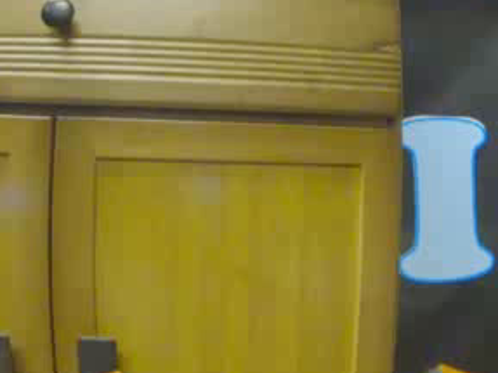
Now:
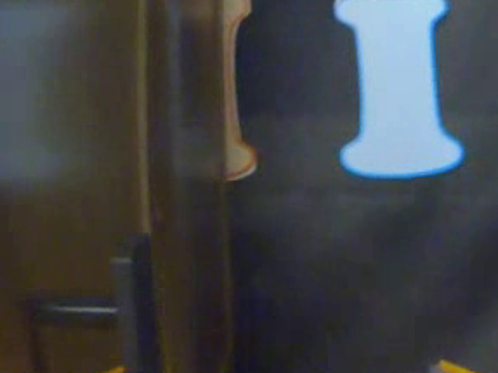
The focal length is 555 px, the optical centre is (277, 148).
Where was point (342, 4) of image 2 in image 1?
[404, 130]
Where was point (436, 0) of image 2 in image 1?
[477, 130]
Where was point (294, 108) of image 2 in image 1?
hidden
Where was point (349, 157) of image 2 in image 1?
[403, 263]
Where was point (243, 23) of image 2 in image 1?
hidden
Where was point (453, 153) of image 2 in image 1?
[486, 261]
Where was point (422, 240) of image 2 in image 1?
[452, 330]
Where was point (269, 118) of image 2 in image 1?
hidden
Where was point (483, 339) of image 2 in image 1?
out of view
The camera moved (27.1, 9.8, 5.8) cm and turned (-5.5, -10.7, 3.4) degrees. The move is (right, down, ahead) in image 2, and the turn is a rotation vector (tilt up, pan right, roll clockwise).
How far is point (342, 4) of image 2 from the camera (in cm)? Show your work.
In image 1: (404, 130)
Lens distortion: too large to triangulate
Depth by eye: about 77.2 cm
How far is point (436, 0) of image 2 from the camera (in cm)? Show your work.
In image 1: (477, 130)
Lens distortion: too large to triangulate
Depth by eye: about 77.3 cm
